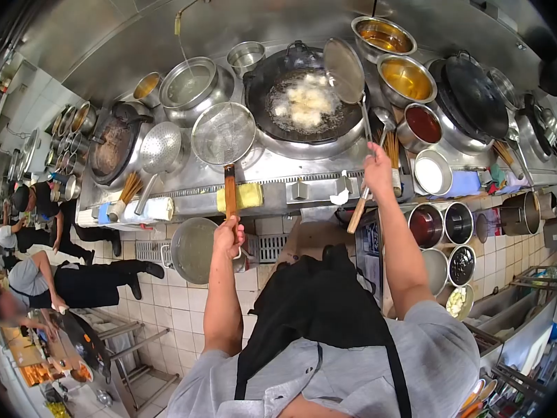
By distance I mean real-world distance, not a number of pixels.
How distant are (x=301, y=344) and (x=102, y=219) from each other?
1.083 m

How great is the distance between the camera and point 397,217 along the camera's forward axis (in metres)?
0.414

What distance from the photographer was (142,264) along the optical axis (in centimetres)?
153.0

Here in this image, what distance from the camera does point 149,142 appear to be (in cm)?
86.7

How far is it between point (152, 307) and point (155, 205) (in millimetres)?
1307

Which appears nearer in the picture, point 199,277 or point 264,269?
point 199,277

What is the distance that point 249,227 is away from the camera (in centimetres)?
150.4

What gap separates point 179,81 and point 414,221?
3.880ft

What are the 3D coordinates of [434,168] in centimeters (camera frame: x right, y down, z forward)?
(57.1, -14.5, 62.0)

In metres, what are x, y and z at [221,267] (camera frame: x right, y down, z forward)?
(-0.148, 0.151, 0.526)

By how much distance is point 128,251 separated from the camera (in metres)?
1.633

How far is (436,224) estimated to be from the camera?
2.024ft

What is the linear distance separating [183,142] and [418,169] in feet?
3.233

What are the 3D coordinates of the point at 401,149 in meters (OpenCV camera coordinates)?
(0.493, -0.237, 0.735)

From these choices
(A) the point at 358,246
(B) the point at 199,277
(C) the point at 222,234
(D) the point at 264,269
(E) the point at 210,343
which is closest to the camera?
(E) the point at 210,343

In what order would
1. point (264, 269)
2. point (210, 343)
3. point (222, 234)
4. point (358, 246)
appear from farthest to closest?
point (264, 269) → point (358, 246) → point (222, 234) → point (210, 343)

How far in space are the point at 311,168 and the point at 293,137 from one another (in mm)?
150

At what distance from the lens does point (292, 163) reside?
841mm

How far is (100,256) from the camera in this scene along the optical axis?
5.197 ft

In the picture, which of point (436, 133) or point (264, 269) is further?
point (264, 269)

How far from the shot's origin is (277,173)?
2.790ft

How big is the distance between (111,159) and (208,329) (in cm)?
119.1

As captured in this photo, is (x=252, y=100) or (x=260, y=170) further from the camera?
(x=260, y=170)
